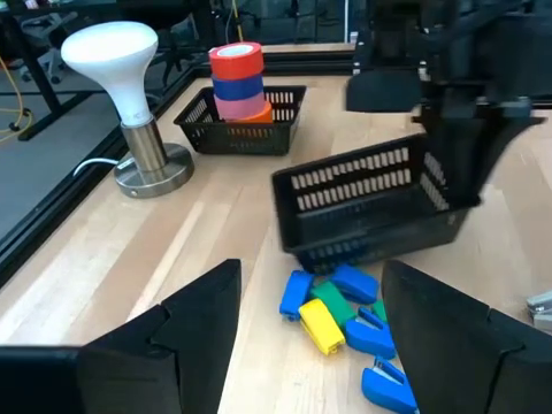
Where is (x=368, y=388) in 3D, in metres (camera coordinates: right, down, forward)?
(0.061, 0.120, 0.244)

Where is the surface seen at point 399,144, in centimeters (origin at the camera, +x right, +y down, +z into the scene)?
(11.4, -5.8, 34.4)

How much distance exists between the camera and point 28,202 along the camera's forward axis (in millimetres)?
2095

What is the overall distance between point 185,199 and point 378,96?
0.270m

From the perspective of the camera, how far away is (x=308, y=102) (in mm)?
609

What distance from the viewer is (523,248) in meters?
0.331

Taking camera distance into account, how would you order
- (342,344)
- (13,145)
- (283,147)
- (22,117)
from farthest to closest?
(22,117) → (13,145) → (283,147) → (342,344)

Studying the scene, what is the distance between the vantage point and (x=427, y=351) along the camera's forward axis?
7.9cm

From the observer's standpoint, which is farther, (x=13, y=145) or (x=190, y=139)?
(x=13, y=145)

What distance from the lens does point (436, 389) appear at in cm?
7.5

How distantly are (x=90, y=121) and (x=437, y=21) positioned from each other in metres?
3.111

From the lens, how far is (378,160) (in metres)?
0.351

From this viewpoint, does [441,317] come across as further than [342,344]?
No

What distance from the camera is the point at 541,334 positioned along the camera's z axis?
0.208 feet

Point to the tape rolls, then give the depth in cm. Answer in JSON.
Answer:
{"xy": [236, 73], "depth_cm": 43.6}

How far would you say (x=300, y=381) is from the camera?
264 mm

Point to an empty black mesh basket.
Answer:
(366, 206)

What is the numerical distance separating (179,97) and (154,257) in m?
0.399

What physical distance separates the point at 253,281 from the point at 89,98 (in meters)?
3.505
